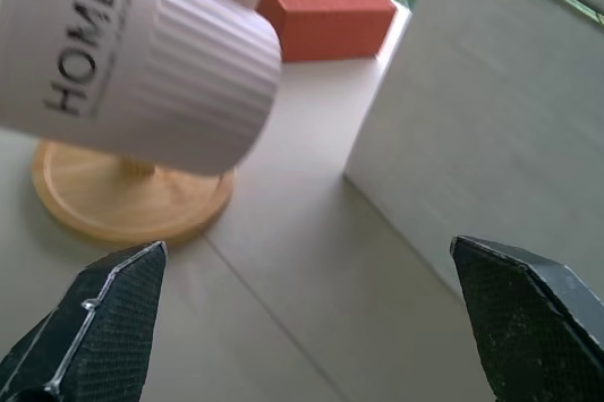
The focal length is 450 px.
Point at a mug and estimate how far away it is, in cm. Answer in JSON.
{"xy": [122, 57], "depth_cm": 15.8}
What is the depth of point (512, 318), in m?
0.076
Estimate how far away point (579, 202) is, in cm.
20.2
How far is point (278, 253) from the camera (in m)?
0.279
